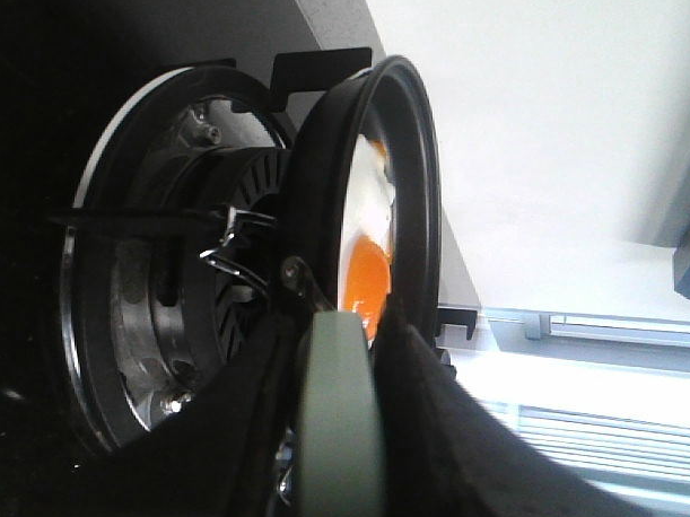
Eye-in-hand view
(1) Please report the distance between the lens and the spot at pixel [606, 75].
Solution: 481 mm.
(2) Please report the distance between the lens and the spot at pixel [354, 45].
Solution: 436 mm.
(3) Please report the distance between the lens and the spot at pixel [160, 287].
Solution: 200 mm.
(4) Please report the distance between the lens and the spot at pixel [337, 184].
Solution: 169 mm.
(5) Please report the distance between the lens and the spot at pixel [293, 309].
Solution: 156 mm.
